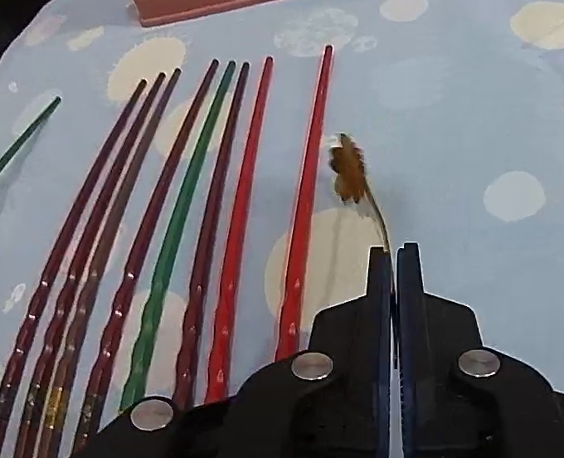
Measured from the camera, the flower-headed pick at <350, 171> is twenty-one centimetres away.
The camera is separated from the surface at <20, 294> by twenty-five centimetres.
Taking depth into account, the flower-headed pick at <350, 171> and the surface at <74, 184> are seventeen centimetres apart.
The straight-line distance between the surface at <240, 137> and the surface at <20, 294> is fifteen centimetres.
